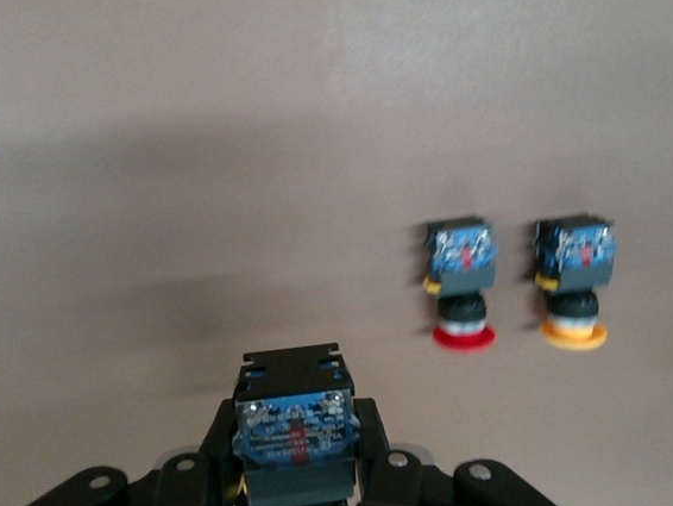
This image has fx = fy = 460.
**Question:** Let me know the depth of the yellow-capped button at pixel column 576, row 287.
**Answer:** Around 27.1cm

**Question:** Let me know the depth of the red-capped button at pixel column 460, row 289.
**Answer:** Around 26.5cm

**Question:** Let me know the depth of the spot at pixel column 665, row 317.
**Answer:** Around 31.7cm

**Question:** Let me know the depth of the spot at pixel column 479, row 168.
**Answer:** Around 27.2cm

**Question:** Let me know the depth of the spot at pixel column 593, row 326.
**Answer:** Around 28.5cm

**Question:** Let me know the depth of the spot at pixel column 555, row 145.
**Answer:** Around 27.1cm

